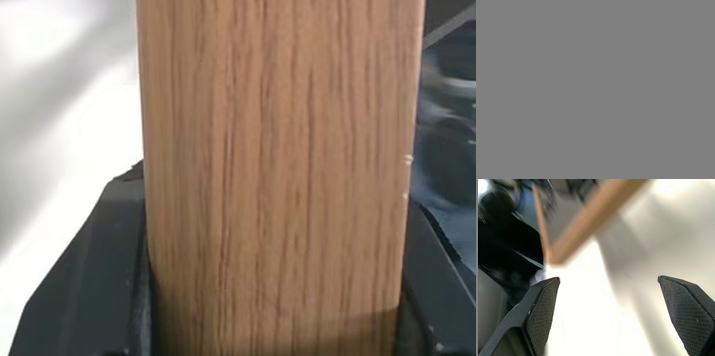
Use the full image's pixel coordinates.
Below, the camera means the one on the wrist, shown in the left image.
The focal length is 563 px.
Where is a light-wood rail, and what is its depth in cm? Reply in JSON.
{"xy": [280, 115], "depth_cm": 5.7}
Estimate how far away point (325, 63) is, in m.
0.057
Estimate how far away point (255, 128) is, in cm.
5.7
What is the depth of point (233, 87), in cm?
5.7
